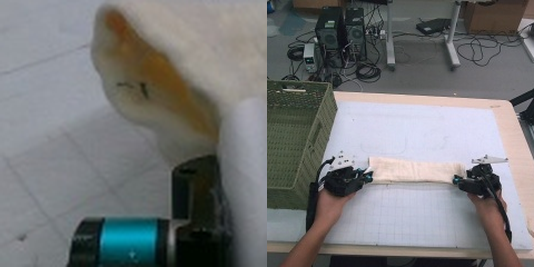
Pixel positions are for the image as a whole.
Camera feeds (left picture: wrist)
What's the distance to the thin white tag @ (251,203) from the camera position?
8.7 centimeters
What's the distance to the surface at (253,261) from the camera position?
8.2 centimeters
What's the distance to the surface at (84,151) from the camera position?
15.5 centimeters
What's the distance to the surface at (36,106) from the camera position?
16.5 centimeters
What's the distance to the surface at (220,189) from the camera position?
9.0 centimeters
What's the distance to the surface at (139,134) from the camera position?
16.1 centimeters
